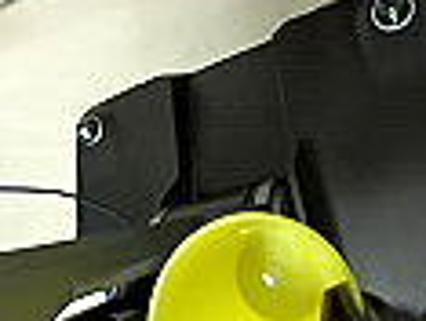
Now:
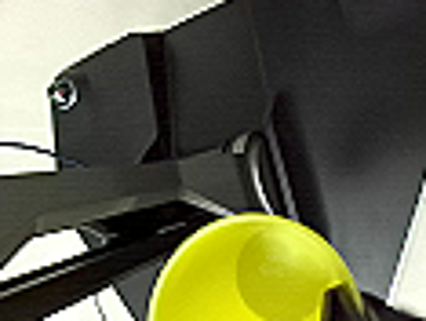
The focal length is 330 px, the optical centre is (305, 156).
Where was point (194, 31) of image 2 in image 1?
[220, 75]
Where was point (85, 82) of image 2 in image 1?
[112, 120]
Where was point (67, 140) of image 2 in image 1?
[89, 178]
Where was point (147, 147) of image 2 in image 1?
[169, 187]
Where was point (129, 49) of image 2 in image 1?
[156, 91]
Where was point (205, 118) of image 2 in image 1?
[227, 161]
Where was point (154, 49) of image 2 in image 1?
[180, 92]
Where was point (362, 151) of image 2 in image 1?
[385, 204]
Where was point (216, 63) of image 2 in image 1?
[240, 108]
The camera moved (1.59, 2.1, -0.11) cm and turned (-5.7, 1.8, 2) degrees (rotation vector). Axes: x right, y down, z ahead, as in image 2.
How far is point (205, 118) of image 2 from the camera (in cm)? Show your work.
Match in image 1: (227, 161)
Lens distortion: small
Corrected for the turn = (227, 161) rotated by (5.7, -1.8, -2) degrees = (215, 131)
Parallax in y = 131 - 118 = 13 px
Pixels from centre = 131 - 156 = -25 px
Depth = (focal length * move down - pixels from centre * move ahead) / parallax = (330 * 2.1 - (-25) * (-0.11)) / 13 = (693 - 2.75) / 13 = 690.25 / 13 = 53.1 cm
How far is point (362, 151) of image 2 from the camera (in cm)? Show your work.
Match in image 1: (385, 204)
Lens distortion: small
Corrected for the turn = (385, 204) rotated by (5.7, -1.8, -2) degrees = (374, 168)
Parallax in y = 168 - 151 = 17 px
Pixels from centre = 168 - 156 = 12 px
Depth = (focal length * move down - pixels from centre * move ahead) / parallax = (330 * 2.1 - 12 * (-0.11)) / 17 = (693 - (-1.32)) / 17 = 694.32 / 17 = 40.8 cm
